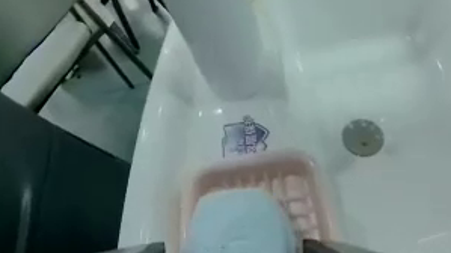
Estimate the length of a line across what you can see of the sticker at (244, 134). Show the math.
Physical span: about 3.4 cm
Edges: (224, 136), (269, 132)
Apparent span = sqrt((269 - 224)^2 + (136 - 132)^2) = 45 px
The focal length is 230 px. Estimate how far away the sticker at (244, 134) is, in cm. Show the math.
Depth = focal length * physical span / apparent span = 230 * 3.4 / 45 = 17.4 cm
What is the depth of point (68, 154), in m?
0.28
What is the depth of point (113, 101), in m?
1.08
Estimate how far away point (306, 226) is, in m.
0.12
